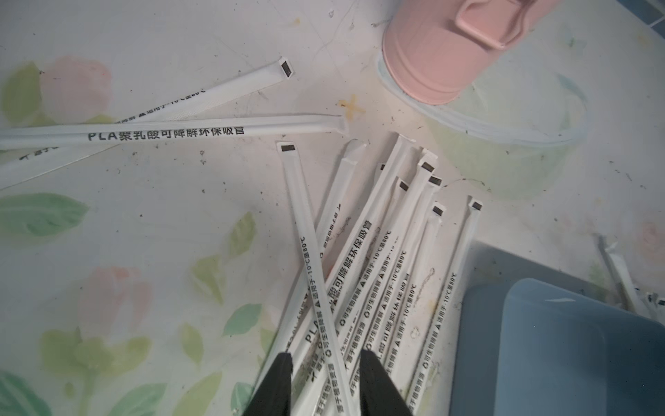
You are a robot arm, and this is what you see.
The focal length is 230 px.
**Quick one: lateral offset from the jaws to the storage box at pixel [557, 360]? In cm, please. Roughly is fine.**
right: 22 cm

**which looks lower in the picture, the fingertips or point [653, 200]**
the fingertips

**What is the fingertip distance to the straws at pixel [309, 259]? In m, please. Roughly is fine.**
0.08 m

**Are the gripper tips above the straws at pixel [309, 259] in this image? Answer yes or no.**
no

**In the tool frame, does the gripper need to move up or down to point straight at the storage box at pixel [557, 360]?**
down

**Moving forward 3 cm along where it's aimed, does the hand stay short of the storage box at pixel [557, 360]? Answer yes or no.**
yes

